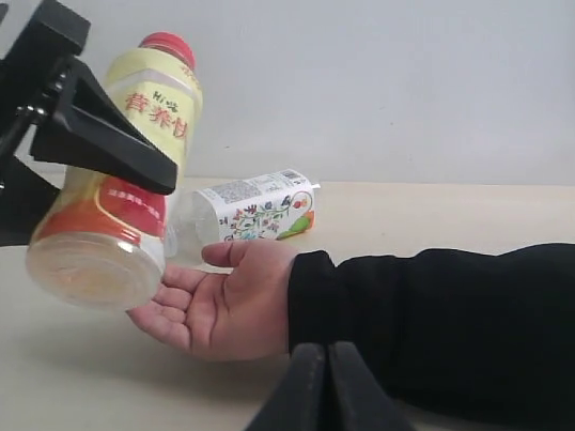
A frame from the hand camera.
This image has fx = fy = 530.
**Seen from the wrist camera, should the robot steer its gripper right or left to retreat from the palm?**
right

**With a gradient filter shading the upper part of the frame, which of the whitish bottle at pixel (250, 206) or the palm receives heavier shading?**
the whitish bottle

